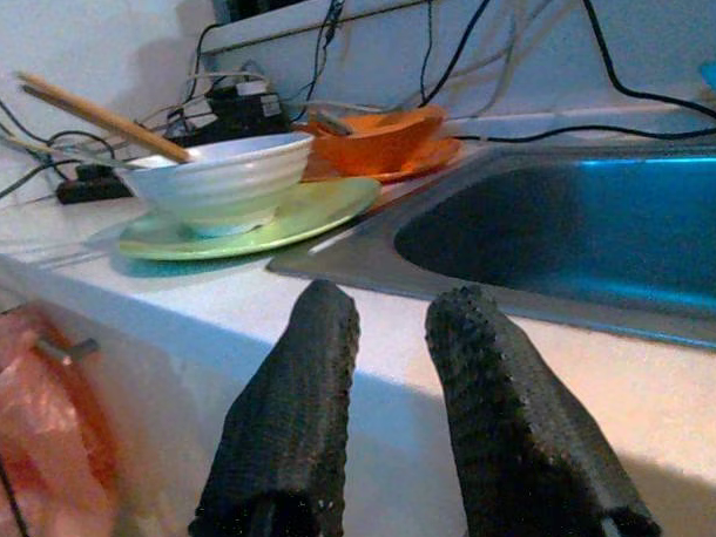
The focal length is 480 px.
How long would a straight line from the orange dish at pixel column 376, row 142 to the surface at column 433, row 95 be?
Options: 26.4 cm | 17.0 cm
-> 17.0 cm
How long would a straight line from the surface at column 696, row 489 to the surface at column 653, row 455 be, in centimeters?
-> 1.2 cm
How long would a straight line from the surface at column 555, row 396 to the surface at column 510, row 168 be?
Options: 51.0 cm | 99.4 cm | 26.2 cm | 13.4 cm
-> 51.0 cm
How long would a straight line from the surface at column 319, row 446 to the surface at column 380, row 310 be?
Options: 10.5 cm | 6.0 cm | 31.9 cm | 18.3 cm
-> 18.3 cm
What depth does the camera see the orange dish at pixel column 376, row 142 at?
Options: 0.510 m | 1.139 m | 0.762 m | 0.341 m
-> 0.510 m
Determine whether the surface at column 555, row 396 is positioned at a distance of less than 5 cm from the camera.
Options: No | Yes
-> No
